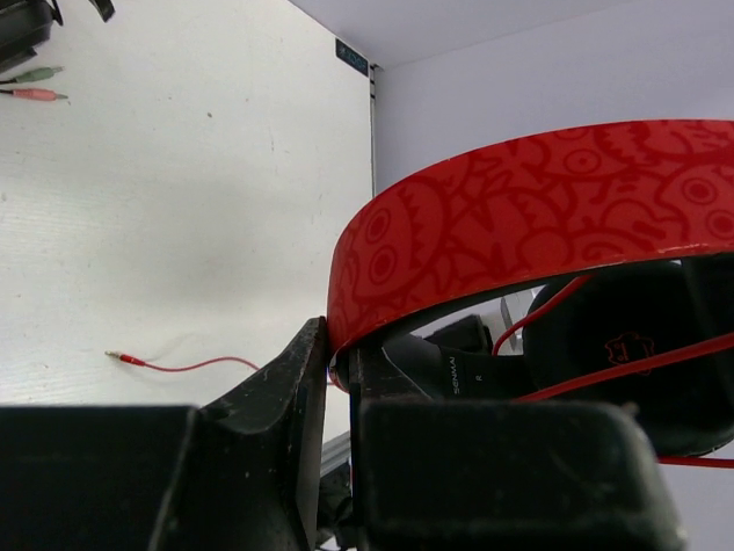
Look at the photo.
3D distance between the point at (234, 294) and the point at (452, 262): 540 mm
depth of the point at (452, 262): 90 mm
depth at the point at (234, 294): 595 mm
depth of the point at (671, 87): 706 mm
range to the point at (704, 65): 686 mm
